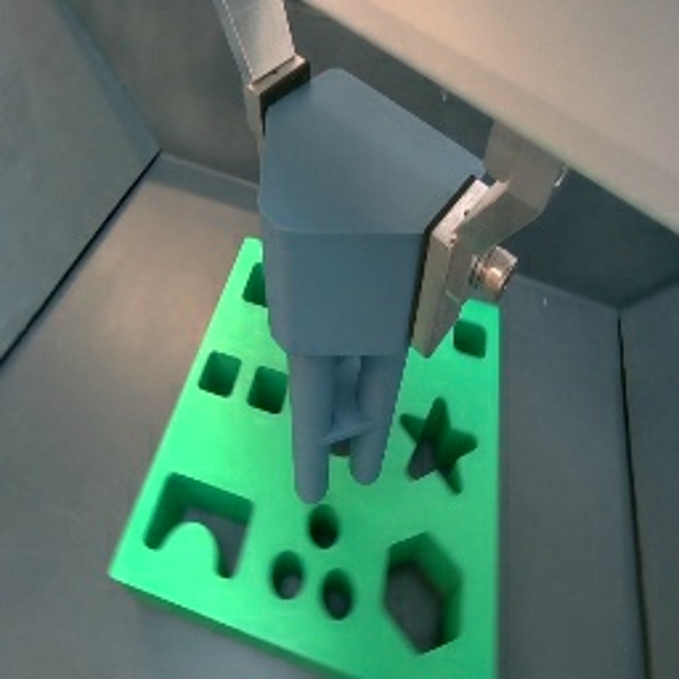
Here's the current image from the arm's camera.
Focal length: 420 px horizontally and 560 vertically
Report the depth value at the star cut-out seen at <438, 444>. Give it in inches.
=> 12.9 inches
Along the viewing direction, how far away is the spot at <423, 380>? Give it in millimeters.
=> 314 millimeters
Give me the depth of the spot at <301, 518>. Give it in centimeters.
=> 26.5 centimeters
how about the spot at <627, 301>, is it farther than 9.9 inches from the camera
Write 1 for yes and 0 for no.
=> 1
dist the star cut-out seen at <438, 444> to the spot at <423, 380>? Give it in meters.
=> 0.044 meters
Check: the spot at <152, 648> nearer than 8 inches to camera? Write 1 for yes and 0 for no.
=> 0
